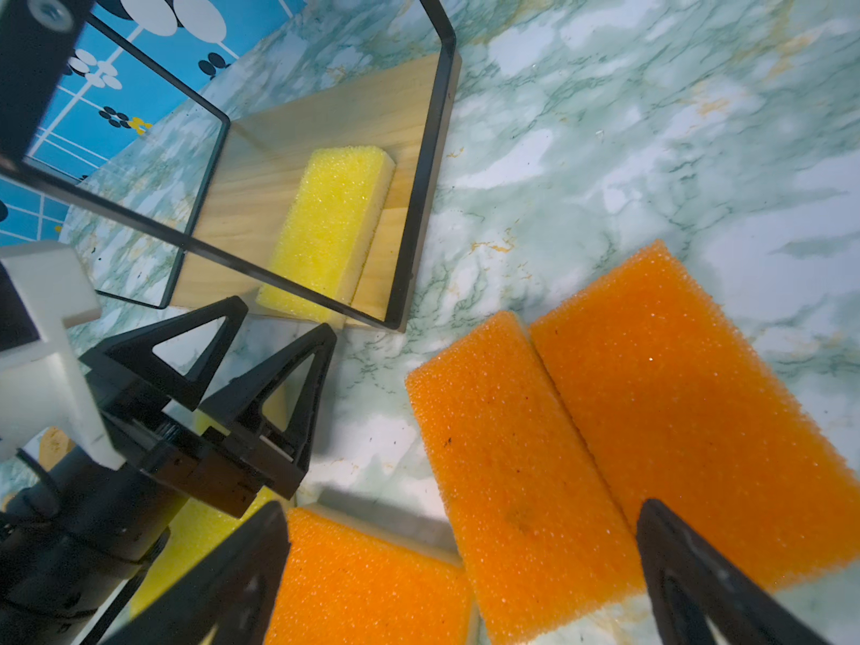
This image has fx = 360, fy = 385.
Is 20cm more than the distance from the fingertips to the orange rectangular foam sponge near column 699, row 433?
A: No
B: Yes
B
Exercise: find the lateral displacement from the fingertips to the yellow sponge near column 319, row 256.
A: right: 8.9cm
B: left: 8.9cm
B
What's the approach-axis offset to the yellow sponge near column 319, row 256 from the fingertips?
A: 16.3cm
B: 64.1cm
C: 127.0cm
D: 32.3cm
A
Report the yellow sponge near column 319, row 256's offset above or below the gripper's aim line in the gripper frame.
up: 1.4cm
